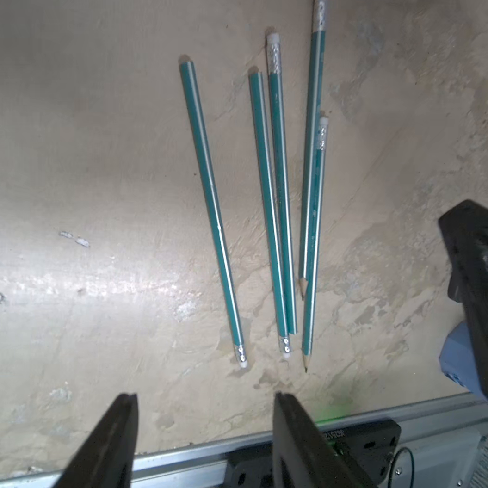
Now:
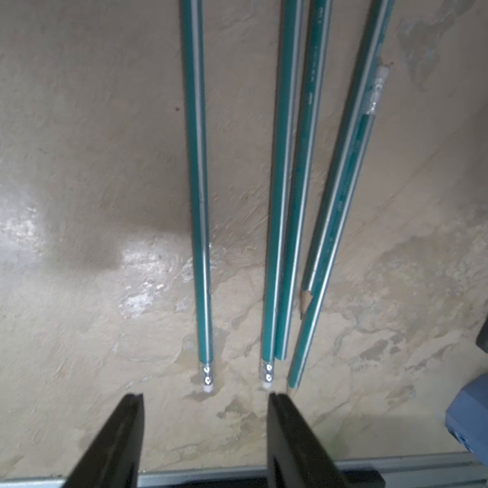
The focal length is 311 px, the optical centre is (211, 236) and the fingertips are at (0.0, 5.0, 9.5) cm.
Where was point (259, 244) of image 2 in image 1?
[262, 250]
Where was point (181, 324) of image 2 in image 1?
[217, 319]
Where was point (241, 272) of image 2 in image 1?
[253, 273]
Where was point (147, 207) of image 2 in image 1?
[184, 241]
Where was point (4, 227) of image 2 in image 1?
[96, 272]
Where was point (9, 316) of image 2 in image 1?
[103, 333]
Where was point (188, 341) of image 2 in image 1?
[224, 331]
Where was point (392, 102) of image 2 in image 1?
[336, 136]
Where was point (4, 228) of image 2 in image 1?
[96, 273]
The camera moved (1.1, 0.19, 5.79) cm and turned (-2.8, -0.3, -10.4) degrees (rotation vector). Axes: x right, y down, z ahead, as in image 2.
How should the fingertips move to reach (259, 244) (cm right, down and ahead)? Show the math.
Same point in image 1: (262, 250)
Lens distortion: small
With the camera's turn undone = (262, 250) rotated by (2.8, 0.3, 10.4) degrees = (262, 244)
Parallax in x = 262 - 259 = 3 px, too small to triangulate
Depth ≈ 14.5 cm
Right of the camera = (x - centre x) × depth / focal length = (259 - 211) × 14.5 / 311 = 2.2 cm
Down from the camera = (y - centre y) × depth / focal length = (244 - 236) × 14.5 / 311 = 0.4 cm
Offset = (right, down, depth) - fingertips = (2.2, 0.4, 14.5) - (0.0, 5.0, 9.5) = (2.2, -4.6, 5.0) cm
Would the fingertips close on that exact spot? no
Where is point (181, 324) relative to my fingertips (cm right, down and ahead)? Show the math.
Same point in image 1: (217, 319)
Lens distortion: small
With the camera's turn undone = (217, 319) rotated by (2.8, 0.3, 10.4) degrees = (205, 303)
Parallax in x = 205 - 181 = 24 px
Pixels from centre = 205 - 211 = -6 px
Depth = (focal length × move right - pixels from centre × move ahead) / parallax = (311 × 1.1 - (-6) × 5.79) / 24 = (342.1 - (-34.74)) / 24 = 376.84 / 24 = 15.7 cm
Right of the camera ≈ -1.5 cm
Down from the camera ≈ 4.2 cm
Offset = (right, down, depth) - fingertips = (-1.5, 4.2, 15.7) - (0.0, 5.0, 9.5) = (-1.5, -0.8, 6.2) cm
Would the fingertips close on that exact spot? no
